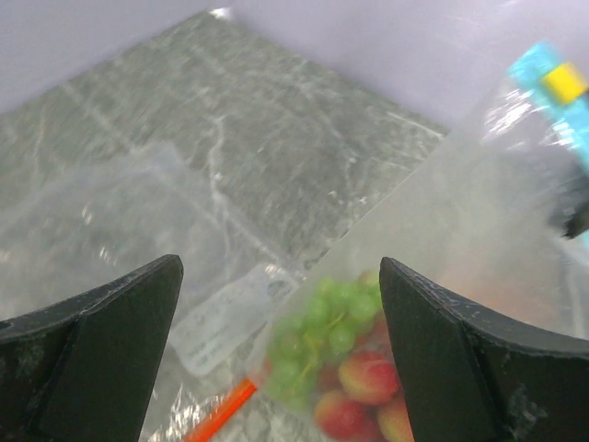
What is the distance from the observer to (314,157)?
502 millimetres

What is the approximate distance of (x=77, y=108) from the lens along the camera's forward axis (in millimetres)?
454

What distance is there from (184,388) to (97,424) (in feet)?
0.769

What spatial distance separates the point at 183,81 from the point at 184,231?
270mm

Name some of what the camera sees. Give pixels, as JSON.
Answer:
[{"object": "fake food", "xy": [336, 354]}]

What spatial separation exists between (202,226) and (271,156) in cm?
14.8

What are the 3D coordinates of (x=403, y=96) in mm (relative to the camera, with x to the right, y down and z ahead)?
(206, -238, 672)

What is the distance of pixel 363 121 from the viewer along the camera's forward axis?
0.578 metres

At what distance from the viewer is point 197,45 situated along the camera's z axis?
0.598 metres

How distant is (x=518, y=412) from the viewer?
2.43 inches

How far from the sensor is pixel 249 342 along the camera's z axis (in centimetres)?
33.3

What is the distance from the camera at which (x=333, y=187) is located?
1.558ft

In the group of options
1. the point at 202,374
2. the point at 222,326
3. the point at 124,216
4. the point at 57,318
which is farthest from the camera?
the point at 124,216

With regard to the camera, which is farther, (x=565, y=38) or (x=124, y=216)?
(x=565, y=38)

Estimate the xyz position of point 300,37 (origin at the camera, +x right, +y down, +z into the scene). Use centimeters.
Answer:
(1.3, -35.6, 68.5)

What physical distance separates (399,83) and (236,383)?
58.1 cm

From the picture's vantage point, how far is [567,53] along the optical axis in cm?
52.4

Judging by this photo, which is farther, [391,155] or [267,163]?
[391,155]
